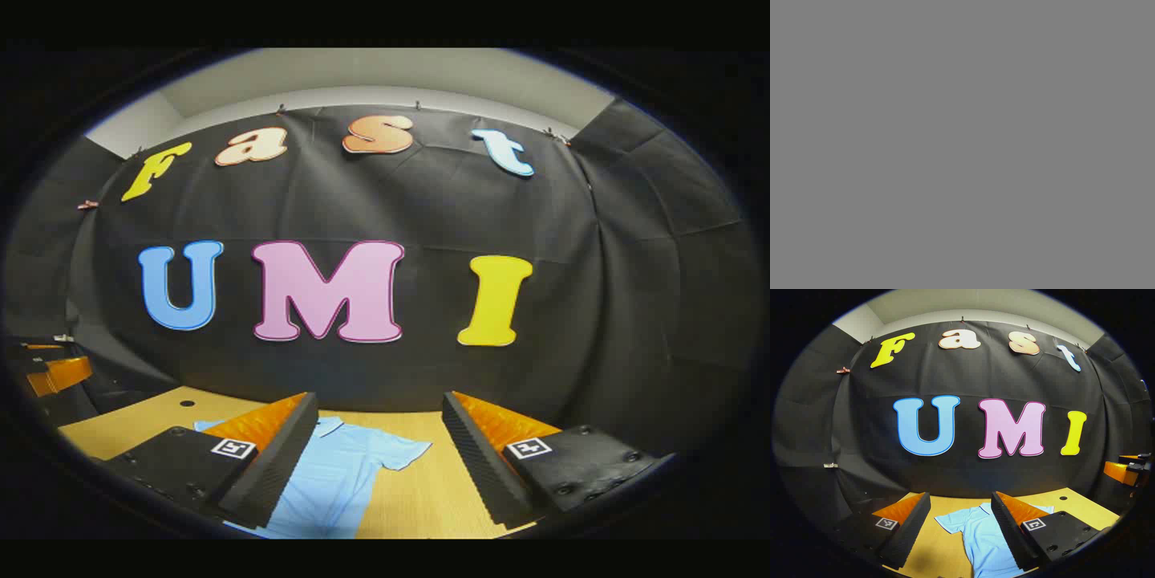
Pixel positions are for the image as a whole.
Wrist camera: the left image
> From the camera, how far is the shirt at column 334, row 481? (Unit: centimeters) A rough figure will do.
About 33cm
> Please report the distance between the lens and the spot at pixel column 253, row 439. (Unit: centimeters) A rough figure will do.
About 7cm
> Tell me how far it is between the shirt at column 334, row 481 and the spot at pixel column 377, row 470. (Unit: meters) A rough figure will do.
About 0.11m
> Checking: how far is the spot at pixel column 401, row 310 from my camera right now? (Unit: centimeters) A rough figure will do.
About 61cm
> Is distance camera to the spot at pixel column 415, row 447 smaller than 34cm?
No
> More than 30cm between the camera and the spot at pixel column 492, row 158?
Yes
